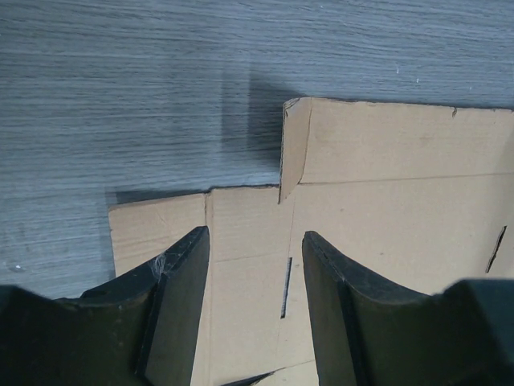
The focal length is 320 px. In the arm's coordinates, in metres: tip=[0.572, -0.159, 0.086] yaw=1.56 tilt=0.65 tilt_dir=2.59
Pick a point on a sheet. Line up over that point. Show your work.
Sheet: at (385, 209)
Spot straight below the gripper: (218, 190)
Error right in the picture ≈ 0.142 m
Error up in the picture ≈ -0.032 m
Picture right, in the arm's axes = (cos(yaw), sin(yaw)) = (cos(1.56), sin(1.56)) = (0.011, 1.000)
Picture up, in the arm's axes = (-sin(yaw), cos(yaw)) = (-1.000, 0.011)
Move = error right × picture right + error up × picture up = 0.142 × (0.011, 1.000) + (-0.032) × (-1.000, 0.011) = (0.034, 0.142) m
New position = tip + move = (0.572, -0.159) + (0.034, 0.142) = (0.606, -0.017) m
Length of the move = √(0.034² + 0.142²) = 0.146 m
Lined up to begin with (within 0.02 m)? 0.146 ≥ 0.02, so no
